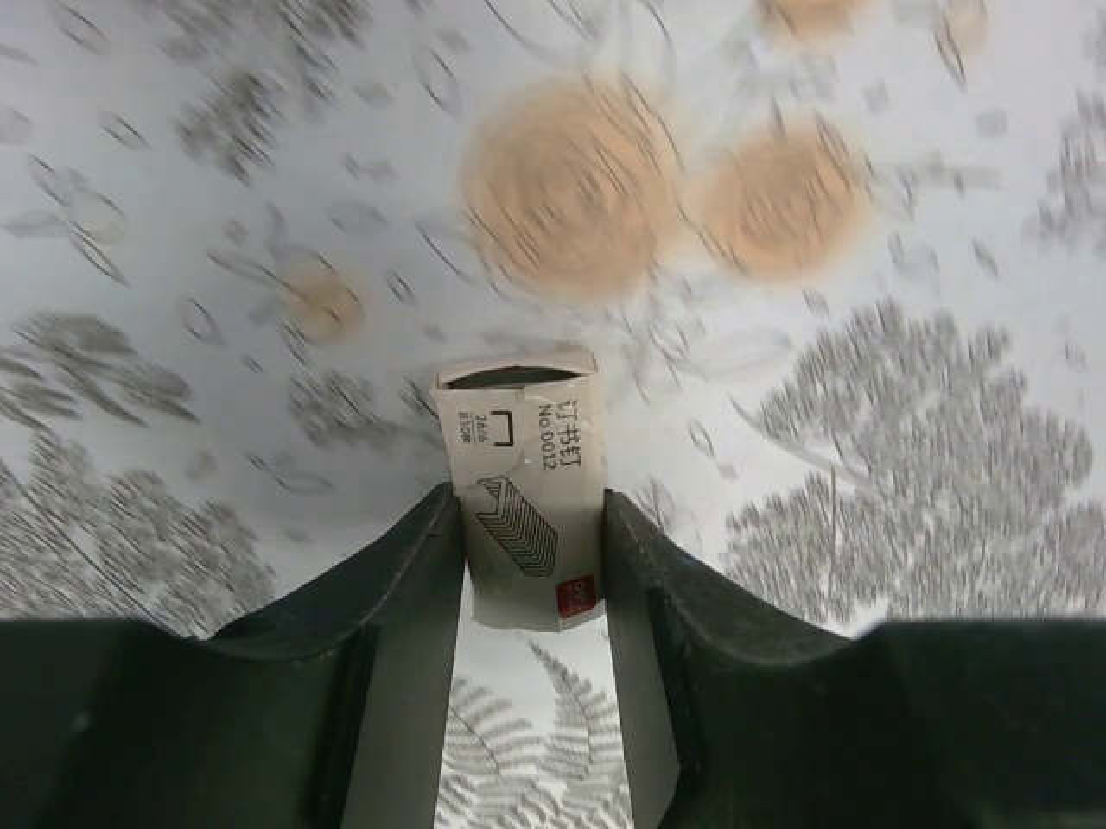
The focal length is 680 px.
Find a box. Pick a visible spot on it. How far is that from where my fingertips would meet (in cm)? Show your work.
Where the fingertips would meet: at (533, 502), depth ≈ 14.9 cm
Box: at (521, 418), depth ≈ 12.6 cm
Forward = object depth - fingertip depth = 12.6 - 14.9 = -2.3 cm
Right of the fingertips ≈ -0.2 cm
Down from the fingertips ≈ -1.8 cm
Distance = √(forward² + right² + down²) = √((-2.3)² + (-0.2)² + (-1.8)²) = 2.9 cm
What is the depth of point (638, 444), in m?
0.150
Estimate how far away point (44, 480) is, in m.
0.138
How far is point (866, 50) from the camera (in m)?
0.120
